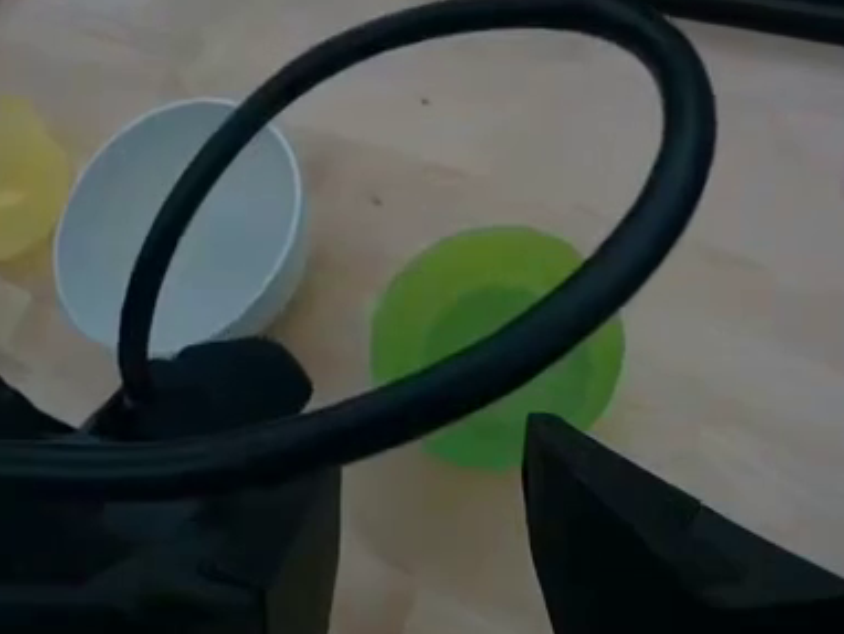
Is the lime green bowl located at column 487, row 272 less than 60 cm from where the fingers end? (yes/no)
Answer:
yes
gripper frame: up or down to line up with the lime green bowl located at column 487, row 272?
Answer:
down
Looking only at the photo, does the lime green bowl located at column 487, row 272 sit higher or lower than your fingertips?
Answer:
higher
